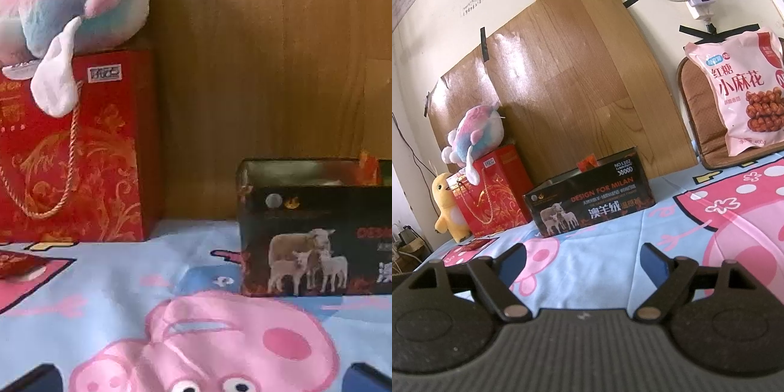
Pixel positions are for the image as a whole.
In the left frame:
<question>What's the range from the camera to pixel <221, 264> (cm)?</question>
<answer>37.9 centimeters.</answer>
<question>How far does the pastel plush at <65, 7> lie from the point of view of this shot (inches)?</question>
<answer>14.6 inches.</answer>
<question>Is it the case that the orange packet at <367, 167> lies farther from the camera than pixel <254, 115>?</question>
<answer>Nope.</answer>
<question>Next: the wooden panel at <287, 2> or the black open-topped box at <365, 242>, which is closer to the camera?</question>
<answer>The black open-topped box.</answer>
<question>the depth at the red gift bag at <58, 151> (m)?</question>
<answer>0.439 meters.</answer>
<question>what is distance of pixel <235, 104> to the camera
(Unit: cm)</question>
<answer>51.1 centimeters.</answer>
